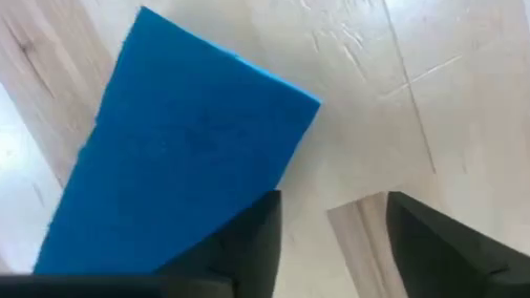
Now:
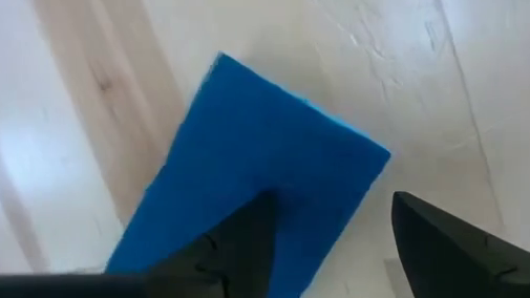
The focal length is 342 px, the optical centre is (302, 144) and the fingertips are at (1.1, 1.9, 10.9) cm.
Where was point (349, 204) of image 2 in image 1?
[284, 153]
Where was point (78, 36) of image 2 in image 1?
out of view
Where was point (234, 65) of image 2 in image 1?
[158, 20]
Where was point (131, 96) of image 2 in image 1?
[54, 55]
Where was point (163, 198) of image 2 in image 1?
[97, 163]
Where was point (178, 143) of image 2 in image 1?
[108, 103]
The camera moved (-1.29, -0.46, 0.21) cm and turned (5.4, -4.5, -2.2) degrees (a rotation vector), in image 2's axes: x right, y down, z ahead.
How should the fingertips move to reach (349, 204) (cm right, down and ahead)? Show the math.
Match in image 1: (284, 153)
Lens distortion: small
Without the rotation = (284, 153) rotated by (-5.4, 4.5, 2.2) degrees = (310, 185)
Shift in x = 310 - 349 = -39 px
Pixels from centre = 310 - 302 = 8 px
Depth = (focal length * move right - pixels from centre * move ahead) / shift = (342 * (-1.29) - 8 * 0.21) / (-39) = (-441.18 - 1.68) / (-39) = -442.86 / (-39) = 11.4 cm
Right of the camera = (x - centre x) * depth / focal length = (349 - 302) * 11.4 / 342 = 1.6 cm
Down from the camera = (y - centre y) * depth / focal length = (204 - 144) * 11.4 / 342 = 2.0 cm
From the fingertips = (right, down, depth) - fingertips = (1.6, 2.0, 11.4) - (1.1, 1.9, 10.9) = (0.5, 0.1, 0.5) cm
Is that point where the fingertips would close? yes
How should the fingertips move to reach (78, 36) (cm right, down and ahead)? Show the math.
Match in image 1: out of view, so can't triangulate
Depth ~ 12.6 cm
Right of the camera ~ -8.4 cm
Down from the camera ~ -4.1 cm
From the fingertips = (right, down, depth) - fingertips = (-8.4, -4.1, 12.6) - (1.1, 1.9, 10.9) = (-9.5, -6.0, 1.7) cm
Is that point where the fingertips would close? no
